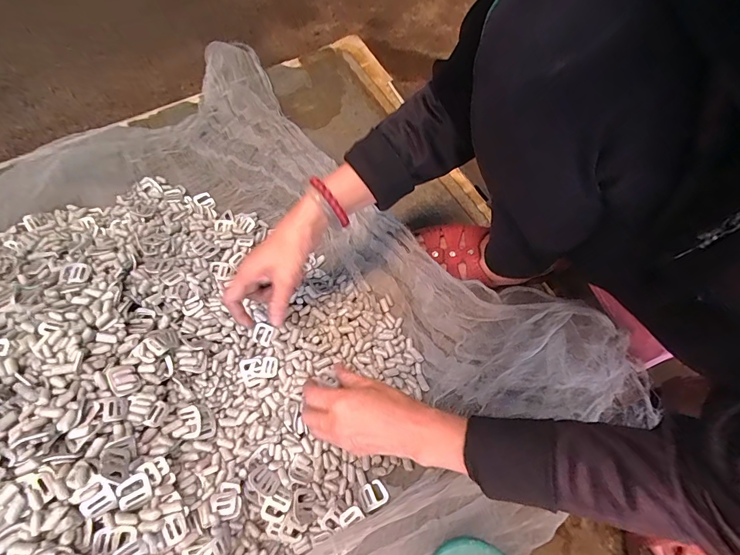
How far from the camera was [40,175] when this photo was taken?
0.595 metres

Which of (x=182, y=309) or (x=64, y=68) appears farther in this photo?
(x=64, y=68)

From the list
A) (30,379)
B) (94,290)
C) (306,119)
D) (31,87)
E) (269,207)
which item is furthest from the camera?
(31,87)

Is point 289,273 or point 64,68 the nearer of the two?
point 289,273

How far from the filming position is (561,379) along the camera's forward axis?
0.444 meters

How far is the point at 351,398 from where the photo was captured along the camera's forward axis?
0.367 meters

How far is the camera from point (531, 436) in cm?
32.6

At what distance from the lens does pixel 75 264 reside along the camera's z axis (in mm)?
478

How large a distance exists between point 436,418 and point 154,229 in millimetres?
456

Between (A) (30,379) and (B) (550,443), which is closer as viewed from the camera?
(B) (550,443)

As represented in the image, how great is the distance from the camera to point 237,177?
613 millimetres

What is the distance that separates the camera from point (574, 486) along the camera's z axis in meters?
0.282

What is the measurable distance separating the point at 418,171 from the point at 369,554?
0.383 m

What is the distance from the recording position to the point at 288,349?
1.575 ft

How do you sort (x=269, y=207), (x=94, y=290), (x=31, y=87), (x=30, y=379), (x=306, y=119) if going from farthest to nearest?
(x=31, y=87)
(x=306, y=119)
(x=269, y=207)
(x=94, y=290)
(x=30, y=379)

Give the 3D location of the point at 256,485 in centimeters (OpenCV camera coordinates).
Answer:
(-12.1, 22.2, 41.3)

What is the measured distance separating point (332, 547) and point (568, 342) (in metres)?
0.330

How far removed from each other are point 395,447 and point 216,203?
0.453 m

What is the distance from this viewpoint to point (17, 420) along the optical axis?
14.13 inches

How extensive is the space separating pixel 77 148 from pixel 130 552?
1.843ft

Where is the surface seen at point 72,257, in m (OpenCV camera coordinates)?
(-0.371, -0.025, 0.484)

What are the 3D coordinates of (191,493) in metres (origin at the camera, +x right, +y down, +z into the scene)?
(-0.181, 0.218, 0.392)

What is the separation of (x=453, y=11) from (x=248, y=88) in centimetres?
75.0
